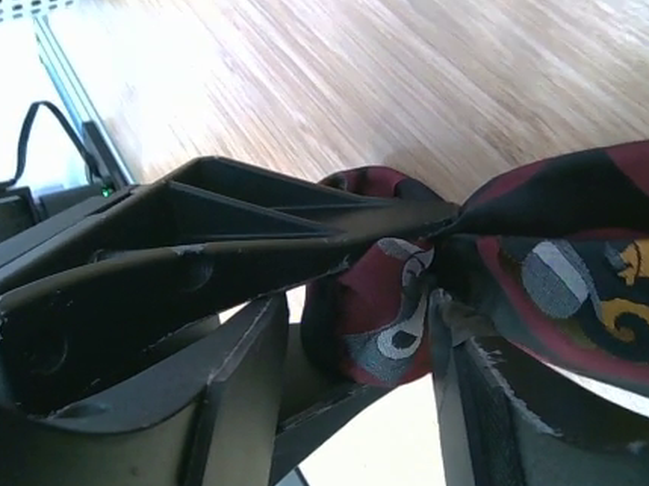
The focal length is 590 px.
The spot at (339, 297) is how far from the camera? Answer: About 14.5 cm.
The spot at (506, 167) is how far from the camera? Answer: About 15.1 cm.
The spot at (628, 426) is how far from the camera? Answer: About 6.5 cm.
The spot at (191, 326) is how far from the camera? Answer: About 13.4 cm.
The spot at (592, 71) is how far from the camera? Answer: About 12.1 cm.
